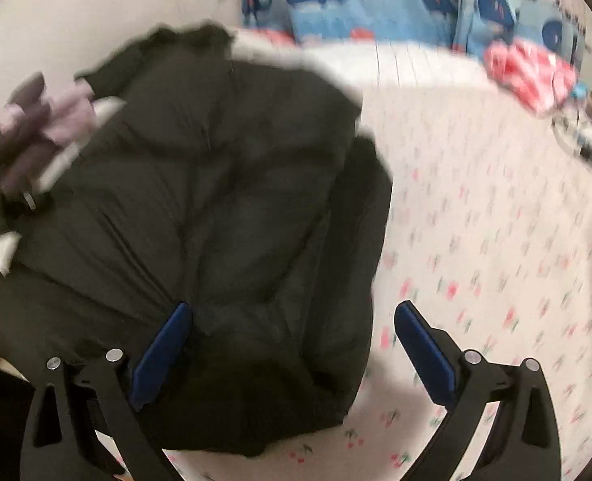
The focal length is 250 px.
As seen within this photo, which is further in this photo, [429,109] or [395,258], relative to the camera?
[429,109]

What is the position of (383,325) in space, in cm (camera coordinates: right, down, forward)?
(6.3, 6.1, 16.4)

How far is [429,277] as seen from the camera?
18.2 cm

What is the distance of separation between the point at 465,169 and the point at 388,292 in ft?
0.674

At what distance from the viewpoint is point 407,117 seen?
365mm

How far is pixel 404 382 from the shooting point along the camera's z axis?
134mm

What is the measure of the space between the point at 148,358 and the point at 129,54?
0.869m

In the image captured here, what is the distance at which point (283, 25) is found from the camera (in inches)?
29.20

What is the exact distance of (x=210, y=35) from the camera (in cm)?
55.0

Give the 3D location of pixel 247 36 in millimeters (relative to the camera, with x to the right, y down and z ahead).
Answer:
(-179, -774, 703)

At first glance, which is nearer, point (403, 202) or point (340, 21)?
point (403, 202)

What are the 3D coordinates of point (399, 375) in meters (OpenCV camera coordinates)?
(0.069, 0.090, 0.138)

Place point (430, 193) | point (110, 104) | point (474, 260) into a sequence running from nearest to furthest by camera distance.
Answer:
1. point (474, 260)
2. point (430, 193)
3. point (110, 104)

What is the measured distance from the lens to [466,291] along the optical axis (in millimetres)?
164

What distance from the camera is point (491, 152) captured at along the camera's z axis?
26.5 cm

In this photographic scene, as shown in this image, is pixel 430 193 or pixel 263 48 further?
pixel 263 48

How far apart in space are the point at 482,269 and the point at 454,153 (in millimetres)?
190

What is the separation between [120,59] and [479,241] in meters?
0.965

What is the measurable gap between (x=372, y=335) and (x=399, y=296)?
0.039 m

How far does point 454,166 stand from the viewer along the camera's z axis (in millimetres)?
262

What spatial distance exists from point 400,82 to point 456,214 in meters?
0.464

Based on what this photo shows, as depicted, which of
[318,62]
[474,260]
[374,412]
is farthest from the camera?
[318,62]

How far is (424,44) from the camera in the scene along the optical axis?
0.642 meters
